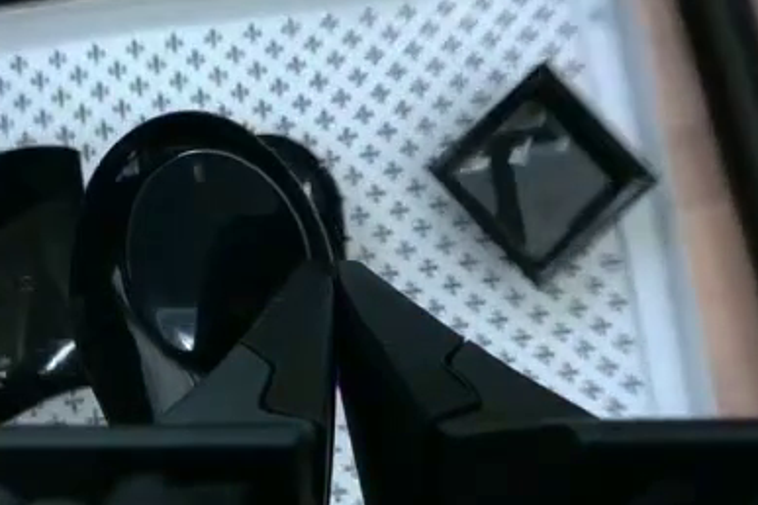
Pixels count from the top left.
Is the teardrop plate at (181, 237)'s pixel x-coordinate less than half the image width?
yes
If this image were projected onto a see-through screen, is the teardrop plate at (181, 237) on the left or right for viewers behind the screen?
right
